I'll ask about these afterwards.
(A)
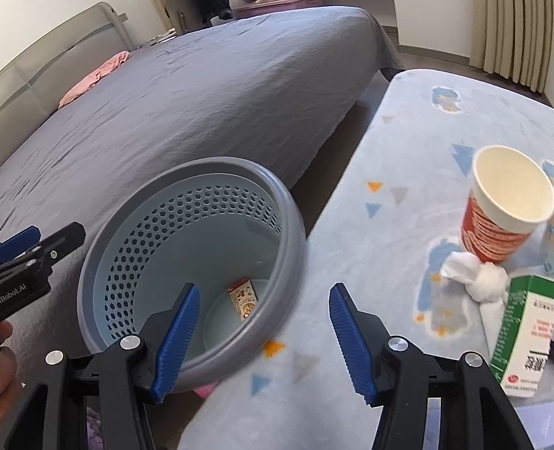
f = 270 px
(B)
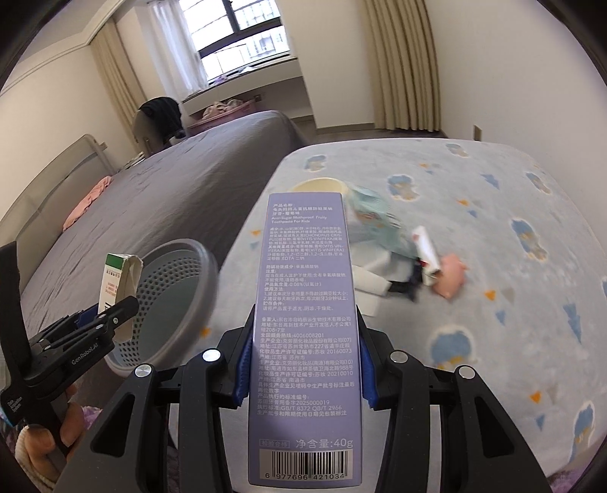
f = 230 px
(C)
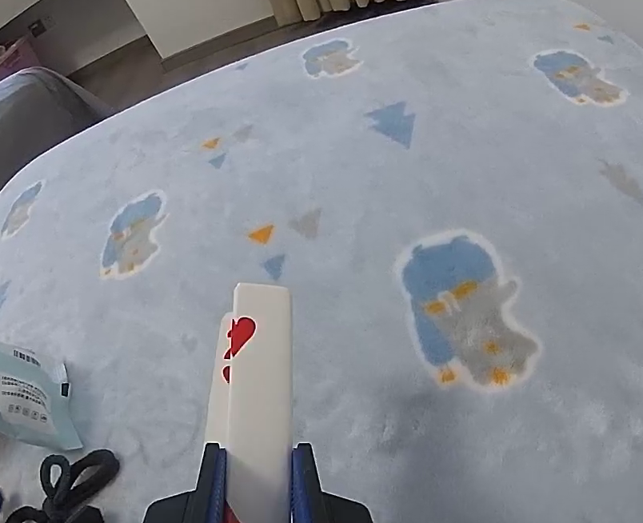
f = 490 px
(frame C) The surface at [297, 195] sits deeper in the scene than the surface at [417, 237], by 51 mm.
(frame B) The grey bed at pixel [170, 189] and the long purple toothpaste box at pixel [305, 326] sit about 671 mm from each other.
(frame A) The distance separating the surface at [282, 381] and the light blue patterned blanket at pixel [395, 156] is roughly 248 mm.
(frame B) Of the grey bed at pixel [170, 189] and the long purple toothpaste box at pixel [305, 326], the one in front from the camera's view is the long purple toothpaste box.
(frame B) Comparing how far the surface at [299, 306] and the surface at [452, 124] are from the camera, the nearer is the surface at [299, 306].
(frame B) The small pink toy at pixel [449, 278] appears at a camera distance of 203 mm.
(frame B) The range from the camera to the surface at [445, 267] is 208 mm.
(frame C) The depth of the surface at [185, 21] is 1733 mm.
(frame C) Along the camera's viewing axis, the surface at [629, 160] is 243 mm out.
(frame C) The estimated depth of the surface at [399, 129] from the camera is 316 mm.
